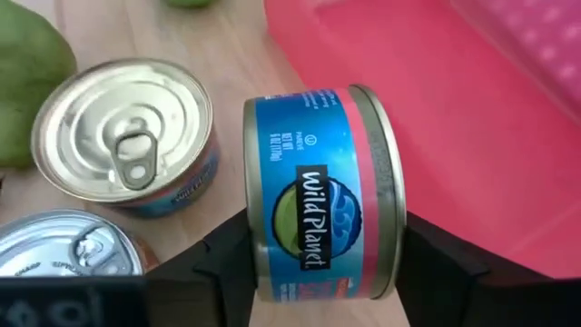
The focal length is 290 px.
Which is farther from the spot the photo was taken from, the labelled tin can at pixel (325, 195) or the pear at pixel (37, 57)?
the pear

Give me the depth of the pink tray at pixel (488, 141). A rough figure will do. Say it as you would aloud.
twenty centimetres

Give your best guess for how wide the labelled tin can at pixel (325, 195) is. A rough figure will do. Say it as you would aloud.
four centimetres

Length of the labelled tin can at pixel (325, 195)? A rough figure will do. Say it as you would aloud.
six centimetres

